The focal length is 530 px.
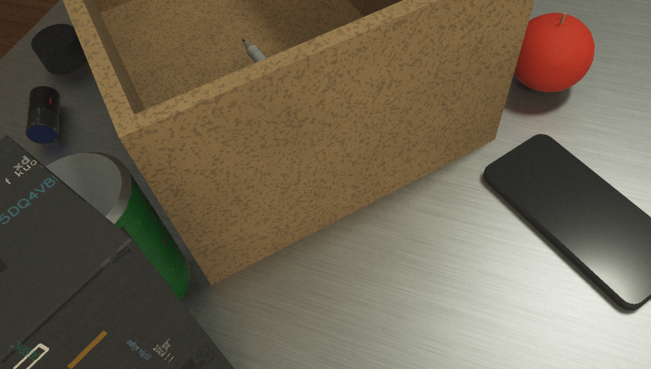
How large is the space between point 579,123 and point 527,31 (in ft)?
0.29

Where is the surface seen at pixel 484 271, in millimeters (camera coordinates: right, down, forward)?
(114, 63, 379)

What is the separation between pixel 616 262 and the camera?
36.6cm

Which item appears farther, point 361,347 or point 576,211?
point 576,211

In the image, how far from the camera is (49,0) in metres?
2.02

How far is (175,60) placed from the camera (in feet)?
1.74

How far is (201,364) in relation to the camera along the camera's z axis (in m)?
0.25

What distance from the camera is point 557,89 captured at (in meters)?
0.45

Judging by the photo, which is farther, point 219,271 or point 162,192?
point 219,271

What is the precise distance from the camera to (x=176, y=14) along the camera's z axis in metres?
0.57

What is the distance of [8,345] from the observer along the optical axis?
0.15 m

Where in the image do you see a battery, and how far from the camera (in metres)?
(43, 115), 0.471 metres

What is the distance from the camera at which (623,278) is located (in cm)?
35.9

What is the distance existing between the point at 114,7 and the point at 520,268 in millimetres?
503

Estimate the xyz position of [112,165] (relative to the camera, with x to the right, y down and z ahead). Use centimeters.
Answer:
(-12.3, -1.1, 30.4)

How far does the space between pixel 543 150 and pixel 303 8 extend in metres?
0.29

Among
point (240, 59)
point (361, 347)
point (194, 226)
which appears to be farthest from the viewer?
point (240, 59)

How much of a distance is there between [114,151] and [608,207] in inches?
16.15
